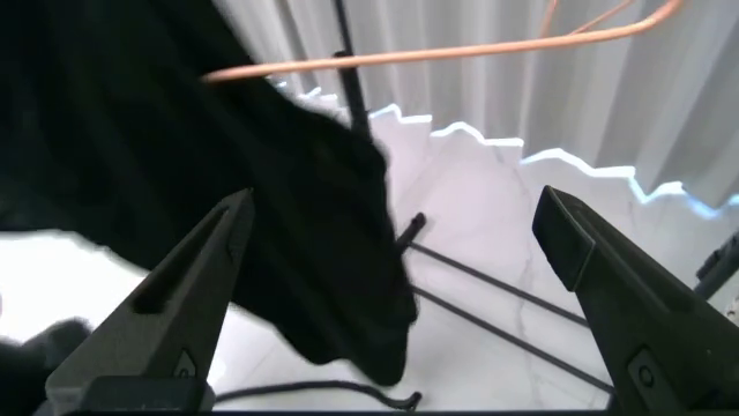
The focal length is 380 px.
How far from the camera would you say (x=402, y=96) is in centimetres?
166.5

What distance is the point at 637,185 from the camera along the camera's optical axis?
1252 mm

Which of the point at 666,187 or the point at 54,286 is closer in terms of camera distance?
the point at 666,187

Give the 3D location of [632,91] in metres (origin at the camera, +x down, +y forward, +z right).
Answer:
(-0.338, 1.077, 0.774)

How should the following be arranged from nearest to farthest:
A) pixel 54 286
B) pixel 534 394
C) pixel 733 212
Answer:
pixel 534 394 → pixel 733 212 → pixel 54 286

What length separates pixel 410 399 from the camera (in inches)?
39.13

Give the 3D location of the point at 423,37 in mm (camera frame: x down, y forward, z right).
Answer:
(-627, 1372, 208)

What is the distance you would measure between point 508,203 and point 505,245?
0.18 metres

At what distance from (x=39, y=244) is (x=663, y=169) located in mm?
2464

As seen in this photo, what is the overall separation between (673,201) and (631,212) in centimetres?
13.6

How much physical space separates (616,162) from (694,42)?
443mm

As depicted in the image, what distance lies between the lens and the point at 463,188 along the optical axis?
1413 millimetres

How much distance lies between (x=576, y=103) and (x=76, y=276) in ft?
6.50

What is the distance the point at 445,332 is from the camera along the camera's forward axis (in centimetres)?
109.2

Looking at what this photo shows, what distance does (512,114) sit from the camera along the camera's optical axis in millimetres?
1418

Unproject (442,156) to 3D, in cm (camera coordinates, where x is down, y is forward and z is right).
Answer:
(-21.1, 154.0, 31.3)

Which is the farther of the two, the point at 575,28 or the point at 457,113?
the point at 457,113

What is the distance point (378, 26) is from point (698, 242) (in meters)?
1.30

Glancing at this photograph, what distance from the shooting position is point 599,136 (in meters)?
1.23

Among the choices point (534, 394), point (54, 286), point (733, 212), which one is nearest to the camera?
point (534, 394)

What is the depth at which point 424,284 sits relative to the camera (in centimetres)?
120.2

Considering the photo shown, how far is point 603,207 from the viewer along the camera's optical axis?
123.8 centimetres
